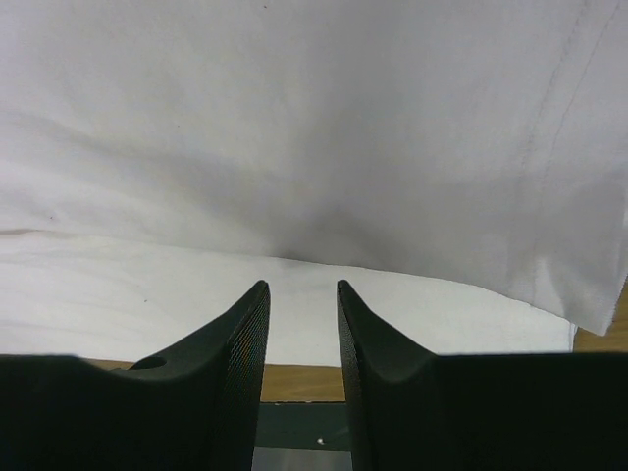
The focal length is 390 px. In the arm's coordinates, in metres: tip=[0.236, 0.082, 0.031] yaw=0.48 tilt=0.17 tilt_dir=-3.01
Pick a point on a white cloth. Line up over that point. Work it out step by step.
White cloth: pixel (433, 137)
Spot straight below the gripper: (309, 249)
Error right in the image ≈ 0.039 m
Error up in the image ≈ 0.058 m
Image right, in the arm's axes = (cos(yaw), sin(yaw)) = (cos(0.48), sin(0.48)) = (0.887, 0.462)
Image up, in the arm's axes = (-sin(yaw), cos(yaw)) = (-0.462, 0.887)
Move = error right × image right + error up × image up = 0.039 × (0.887, 0.462) + 0.058 × (-0.462, 0.887) = (0.008, 0.069) m
Goal = tip + move = (0.236, 0.082) + (0.008, 0.069) = (0.244, 0.151) m
Distance to move = √(0.008² + 0.069²) = 0.069 m
Lined up already (within 0.02 m)? 0.069 ≥ 0.02, so no
